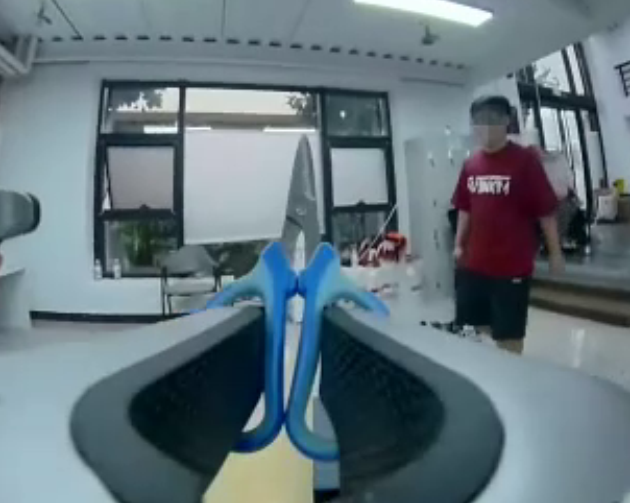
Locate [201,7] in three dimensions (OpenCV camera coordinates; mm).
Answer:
(-950, -1958, 1946)

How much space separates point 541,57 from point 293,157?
9.778 ft

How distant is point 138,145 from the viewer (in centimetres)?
289.1

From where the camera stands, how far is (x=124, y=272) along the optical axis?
10.066 feet

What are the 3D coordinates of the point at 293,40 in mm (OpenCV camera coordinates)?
(-205, -2097, 2661)

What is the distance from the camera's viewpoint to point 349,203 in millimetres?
3680

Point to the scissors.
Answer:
(293, 343)

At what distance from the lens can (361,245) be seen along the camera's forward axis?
12.397 feet

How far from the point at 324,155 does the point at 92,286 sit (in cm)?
284.0

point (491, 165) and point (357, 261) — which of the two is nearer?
point (491, 165)

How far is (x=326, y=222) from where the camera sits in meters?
3.628

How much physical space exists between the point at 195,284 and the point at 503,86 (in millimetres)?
4675

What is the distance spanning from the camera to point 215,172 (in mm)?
3171

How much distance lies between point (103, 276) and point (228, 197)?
1.565 meters

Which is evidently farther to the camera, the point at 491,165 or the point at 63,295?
the point at 63,295

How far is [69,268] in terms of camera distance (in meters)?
2.667

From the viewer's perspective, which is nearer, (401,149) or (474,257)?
(474,257)

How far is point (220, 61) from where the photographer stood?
8.661 ft
